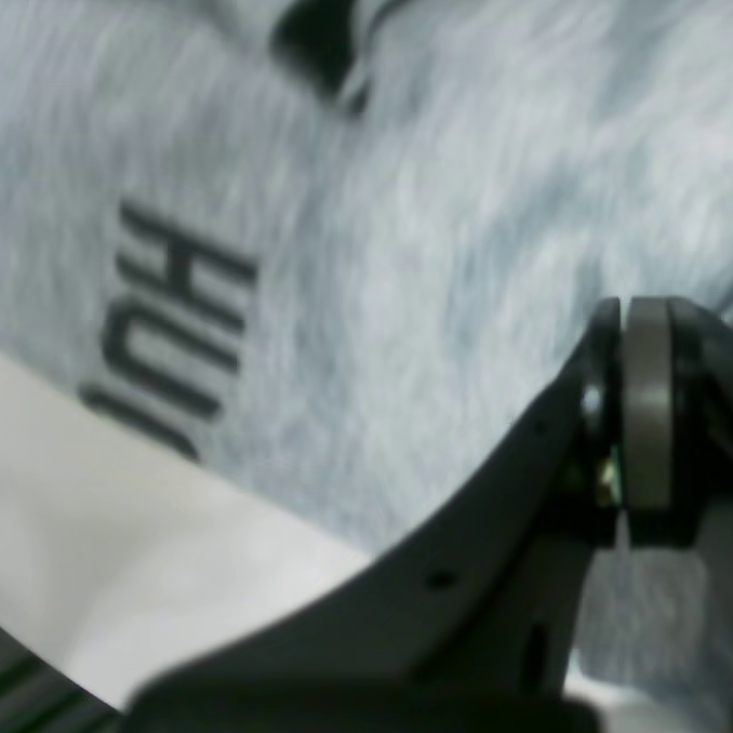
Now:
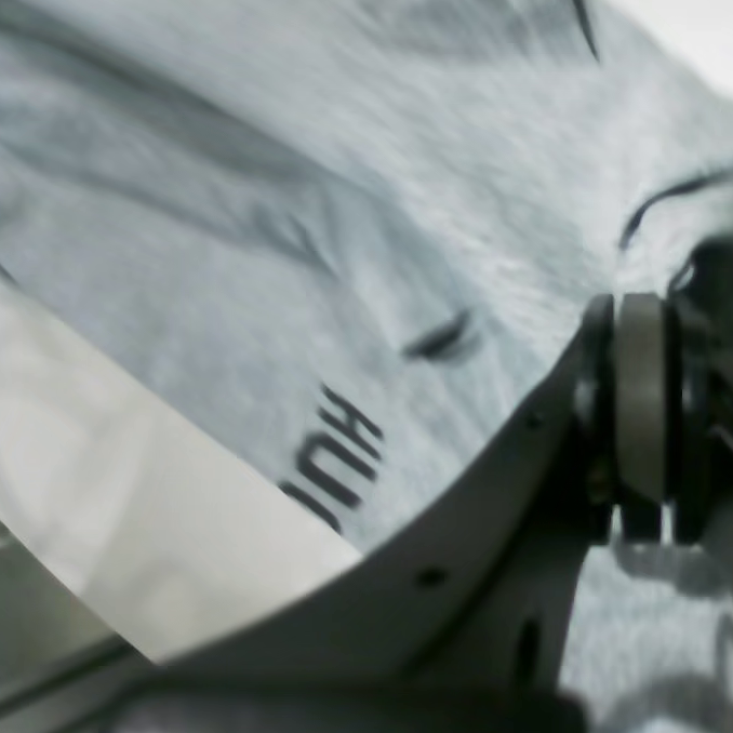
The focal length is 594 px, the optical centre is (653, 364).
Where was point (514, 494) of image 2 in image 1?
on the gripper
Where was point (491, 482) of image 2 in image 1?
on the gripper
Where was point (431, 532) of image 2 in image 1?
on the gripper
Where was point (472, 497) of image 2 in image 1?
on the gripper
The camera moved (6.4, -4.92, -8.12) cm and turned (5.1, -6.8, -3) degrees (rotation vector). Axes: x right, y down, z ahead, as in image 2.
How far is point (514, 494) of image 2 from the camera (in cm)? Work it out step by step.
Match in image 1: it moves with the camera, so can't triangulate
Depth by eye ≈ 7.2 cm
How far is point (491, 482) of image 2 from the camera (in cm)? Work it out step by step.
Match in image 1: it moves with the camera, so can't triangulate
Depth by eye ≈ 7.5 cm
